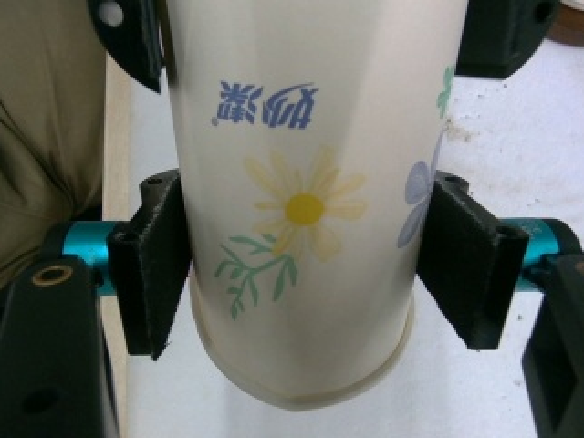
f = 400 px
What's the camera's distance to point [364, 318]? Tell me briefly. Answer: Looks like 9.4 centimeters.
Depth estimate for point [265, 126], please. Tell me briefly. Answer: 7.0 centimeters.
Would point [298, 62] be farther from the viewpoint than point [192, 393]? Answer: No.
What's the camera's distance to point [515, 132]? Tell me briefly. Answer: 23.2 centimeters from the camera.
